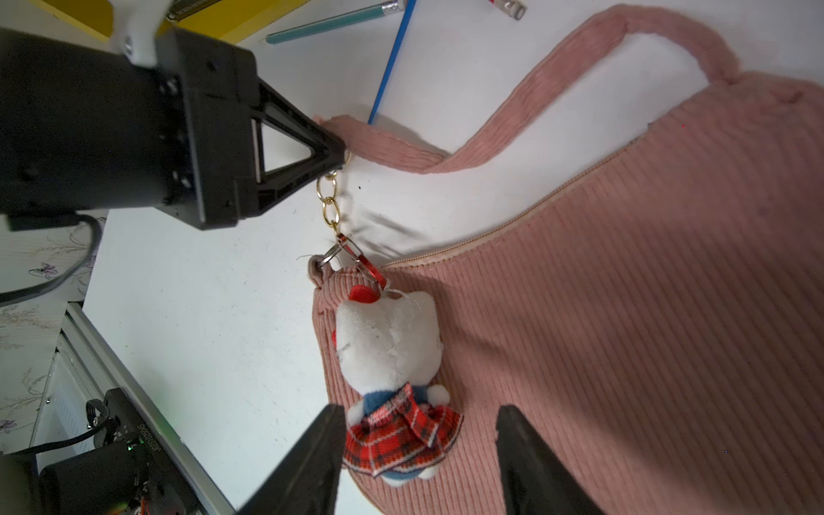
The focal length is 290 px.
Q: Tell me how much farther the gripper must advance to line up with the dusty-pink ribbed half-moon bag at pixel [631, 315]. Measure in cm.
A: 4.3
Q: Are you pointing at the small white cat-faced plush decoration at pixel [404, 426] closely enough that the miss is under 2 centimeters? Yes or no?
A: No.
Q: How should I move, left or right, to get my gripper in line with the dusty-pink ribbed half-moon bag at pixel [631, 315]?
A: right
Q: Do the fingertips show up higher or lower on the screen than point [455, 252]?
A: Lower.
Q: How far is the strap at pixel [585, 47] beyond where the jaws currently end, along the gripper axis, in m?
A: 0.124
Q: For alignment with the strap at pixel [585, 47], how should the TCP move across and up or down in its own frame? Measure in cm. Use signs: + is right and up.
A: (9.0, 11.2)
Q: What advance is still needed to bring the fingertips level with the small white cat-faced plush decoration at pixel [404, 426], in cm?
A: 2.1
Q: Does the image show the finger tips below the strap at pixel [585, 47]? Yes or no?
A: Yes.
